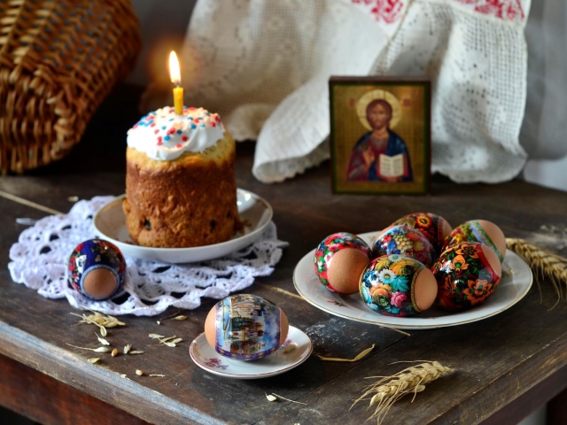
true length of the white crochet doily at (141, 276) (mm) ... 213
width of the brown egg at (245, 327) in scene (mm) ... 45
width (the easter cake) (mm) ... 89
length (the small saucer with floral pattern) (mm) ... 80
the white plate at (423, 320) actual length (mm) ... 166
